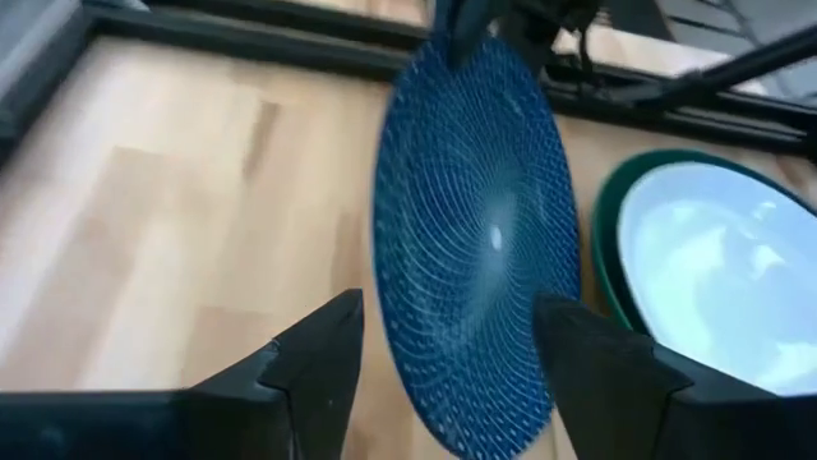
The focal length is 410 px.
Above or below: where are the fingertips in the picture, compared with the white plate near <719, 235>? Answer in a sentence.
In the picture, the fingertips are below the white plate near <719, 235>.

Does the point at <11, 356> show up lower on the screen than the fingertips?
Yes.

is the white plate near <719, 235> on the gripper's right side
yes

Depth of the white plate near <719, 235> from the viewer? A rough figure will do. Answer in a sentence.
The white plate near <719, 235> sits 34 centimeters from the camera.

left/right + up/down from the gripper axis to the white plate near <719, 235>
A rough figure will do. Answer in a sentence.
The sideways and vertical offset from the gripper's axis to the white plate near <719, 235> is 25 centimeters to the right and 6 centimeters down.

